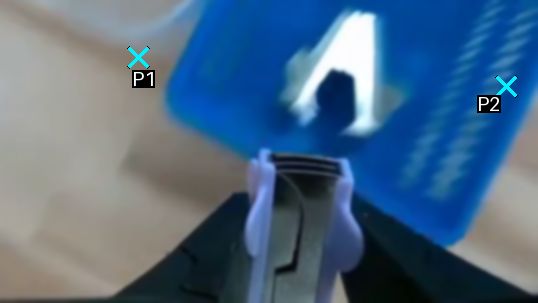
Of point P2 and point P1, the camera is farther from point P1.
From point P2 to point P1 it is 6.2 in.
